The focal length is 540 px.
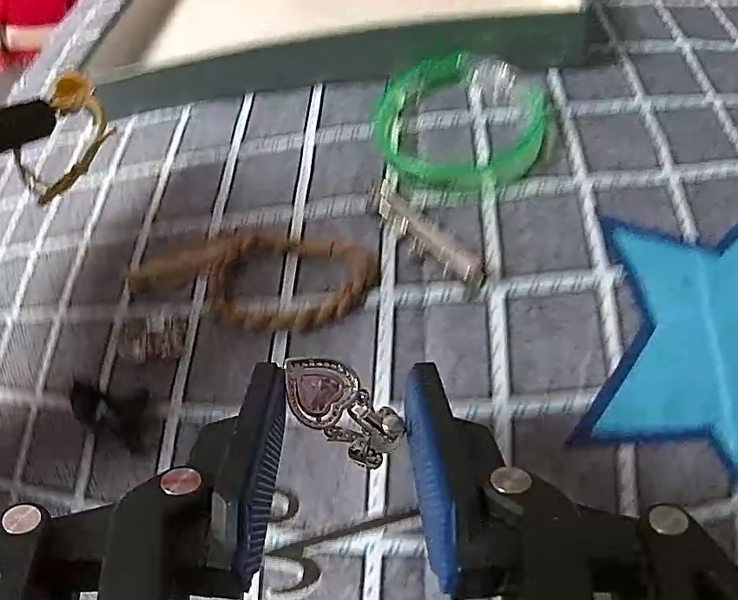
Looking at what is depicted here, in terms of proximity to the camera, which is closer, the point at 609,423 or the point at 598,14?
the point at 609,423

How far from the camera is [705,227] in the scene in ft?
0.572

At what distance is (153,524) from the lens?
0.212 feet

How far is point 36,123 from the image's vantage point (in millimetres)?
183

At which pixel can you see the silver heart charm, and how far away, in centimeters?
(326,393), 13.0 centimeters

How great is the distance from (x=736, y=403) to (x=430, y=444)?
0.124 m

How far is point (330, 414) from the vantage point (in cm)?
12.7

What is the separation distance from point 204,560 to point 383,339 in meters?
0.125

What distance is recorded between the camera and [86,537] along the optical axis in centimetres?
6.5

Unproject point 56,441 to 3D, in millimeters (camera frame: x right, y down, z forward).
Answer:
(-130, 63, 192)

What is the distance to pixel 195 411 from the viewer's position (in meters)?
0.187

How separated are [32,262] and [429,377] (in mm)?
238

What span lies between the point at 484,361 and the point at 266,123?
0.524 ft

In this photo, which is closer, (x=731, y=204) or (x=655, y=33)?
(x=731, y=204)

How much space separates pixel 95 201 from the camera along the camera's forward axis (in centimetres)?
25.6

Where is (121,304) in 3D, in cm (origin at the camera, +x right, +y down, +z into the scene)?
(-10.9, 0.4, 21.9)

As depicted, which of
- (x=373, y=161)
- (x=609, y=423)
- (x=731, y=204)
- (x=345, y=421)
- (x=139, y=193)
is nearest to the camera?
(x=345, y=421)

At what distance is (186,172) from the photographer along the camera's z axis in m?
0.249
